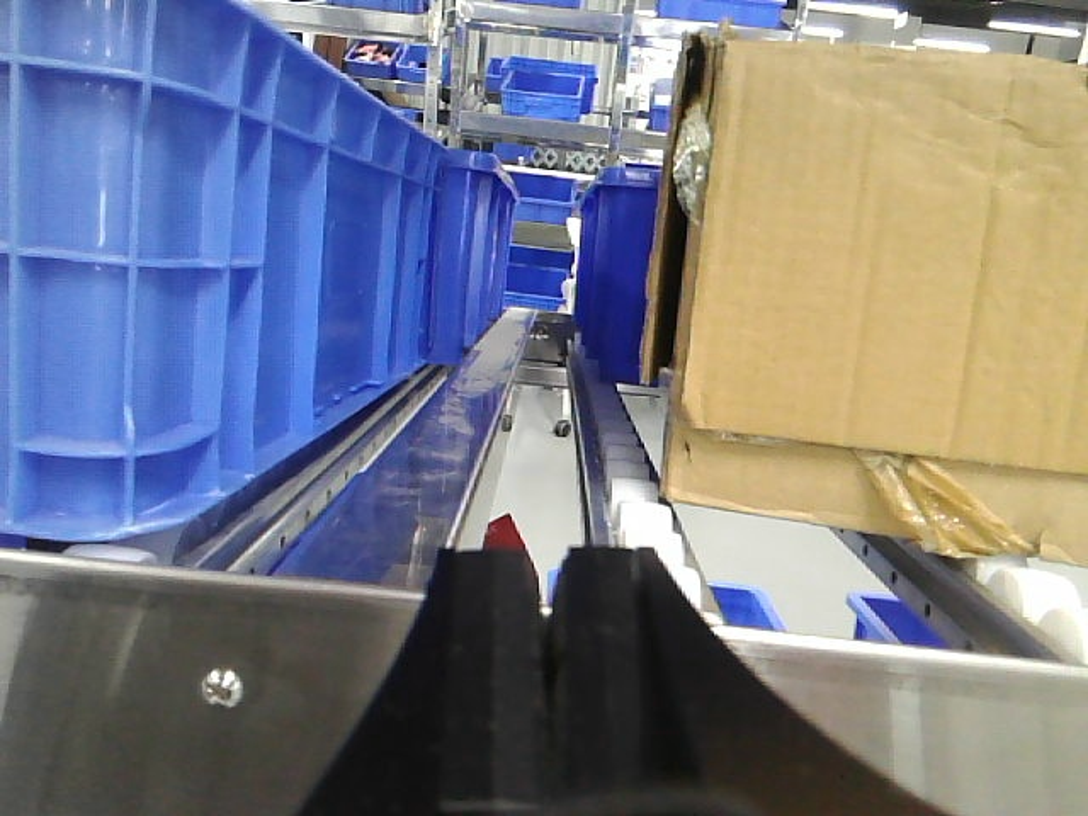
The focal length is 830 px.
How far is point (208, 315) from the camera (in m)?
0.26
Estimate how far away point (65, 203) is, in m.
0.22
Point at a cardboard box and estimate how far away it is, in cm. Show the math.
Pixel: (874, 289)
Edges: (860, 527), (891, 50)
Apparent size = sqrt((891 - 860)^2 + (527 - 50)^2) = 478 px
True size: about 18.9 cm
Distance from the camera = focal length * true size / apparent size = 830 * 18.9 / 478 = 32.8 cm
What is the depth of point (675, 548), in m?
0.32
